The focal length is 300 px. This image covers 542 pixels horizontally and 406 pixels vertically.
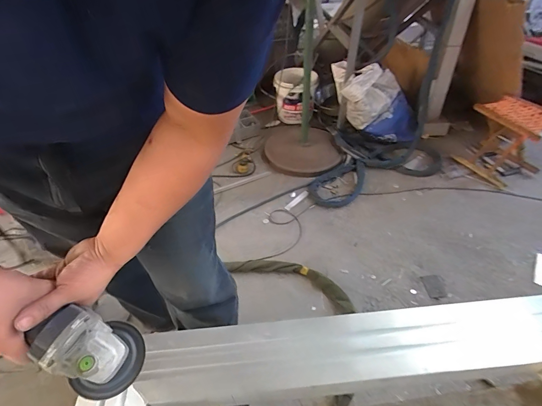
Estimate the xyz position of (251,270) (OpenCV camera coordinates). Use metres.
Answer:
(-0.074, 0.264, 1.183)

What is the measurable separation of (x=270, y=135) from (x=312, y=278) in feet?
2.866

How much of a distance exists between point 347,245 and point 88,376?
105.7 centimetres

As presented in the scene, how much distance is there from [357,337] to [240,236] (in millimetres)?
877

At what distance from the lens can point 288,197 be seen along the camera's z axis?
143.6 centimetres

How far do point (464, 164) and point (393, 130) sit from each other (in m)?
0.387

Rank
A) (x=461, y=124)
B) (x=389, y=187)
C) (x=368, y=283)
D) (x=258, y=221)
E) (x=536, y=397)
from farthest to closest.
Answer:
1. (x=461, y=124)
2. (x=389, y=187)
3. (x=258, y=221)
4. (x=368, y=283)
5. (x=536, y=397)

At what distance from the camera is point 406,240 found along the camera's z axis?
50.76 inches

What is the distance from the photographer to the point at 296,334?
497 mm

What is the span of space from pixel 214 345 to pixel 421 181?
4.387ft

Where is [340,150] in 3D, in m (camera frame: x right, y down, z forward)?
(0.369, -0.279, 1.605)

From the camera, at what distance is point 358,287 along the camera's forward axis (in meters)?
1.130

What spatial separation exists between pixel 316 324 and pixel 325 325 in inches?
0.62

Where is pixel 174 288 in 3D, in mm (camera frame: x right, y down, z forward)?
(-178, 158, 555)

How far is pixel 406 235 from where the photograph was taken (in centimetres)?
130.3

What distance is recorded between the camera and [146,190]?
382 millimetres

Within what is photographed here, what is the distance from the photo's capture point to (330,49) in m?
1.664

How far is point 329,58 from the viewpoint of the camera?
171.5cm

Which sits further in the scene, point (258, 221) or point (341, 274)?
point (258, 221)

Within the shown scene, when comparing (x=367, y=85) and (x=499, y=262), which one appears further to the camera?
(x=367, y=85)

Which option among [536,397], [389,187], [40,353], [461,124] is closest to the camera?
[40,353]

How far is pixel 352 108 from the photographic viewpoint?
5.082ft

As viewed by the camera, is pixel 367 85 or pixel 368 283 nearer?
pixel 368 283
